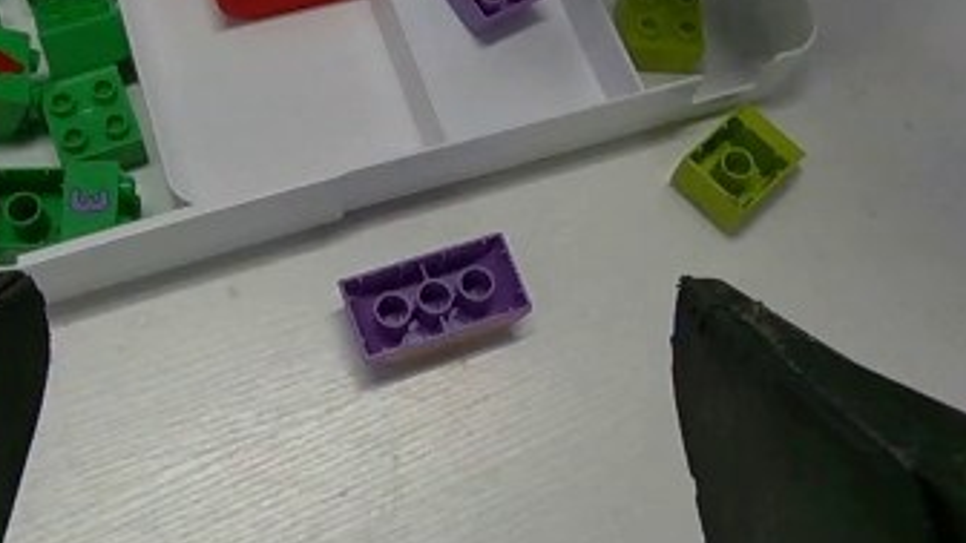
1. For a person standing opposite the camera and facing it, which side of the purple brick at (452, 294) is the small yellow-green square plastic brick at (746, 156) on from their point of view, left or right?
left
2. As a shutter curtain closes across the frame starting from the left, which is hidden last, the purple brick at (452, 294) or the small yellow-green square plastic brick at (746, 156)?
the small yellow-green square plastic brick
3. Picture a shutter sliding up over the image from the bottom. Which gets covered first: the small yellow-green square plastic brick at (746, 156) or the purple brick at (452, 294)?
the purple brick
